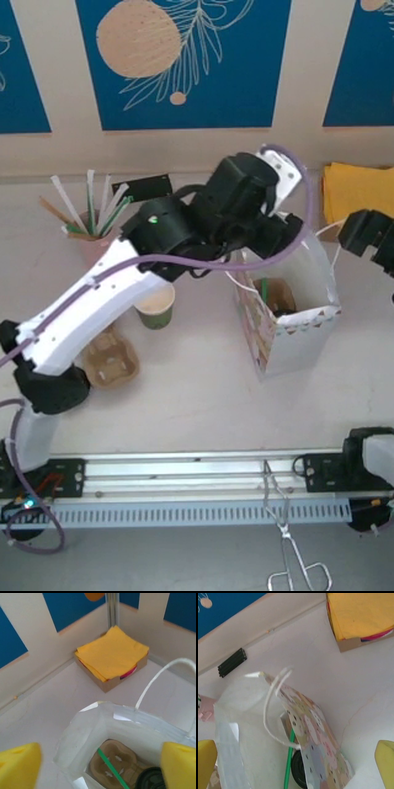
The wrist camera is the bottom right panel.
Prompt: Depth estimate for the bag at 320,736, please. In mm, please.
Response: Somewhere near 280 mm.

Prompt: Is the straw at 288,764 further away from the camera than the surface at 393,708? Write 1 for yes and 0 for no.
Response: 0

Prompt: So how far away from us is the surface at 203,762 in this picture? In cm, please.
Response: Approximately 8.3 cm.

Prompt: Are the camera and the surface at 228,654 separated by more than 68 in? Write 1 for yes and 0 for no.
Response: 0

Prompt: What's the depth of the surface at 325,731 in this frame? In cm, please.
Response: That's 32.4 cm.

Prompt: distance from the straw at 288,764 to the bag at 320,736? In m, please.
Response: About 0.116 m apart.

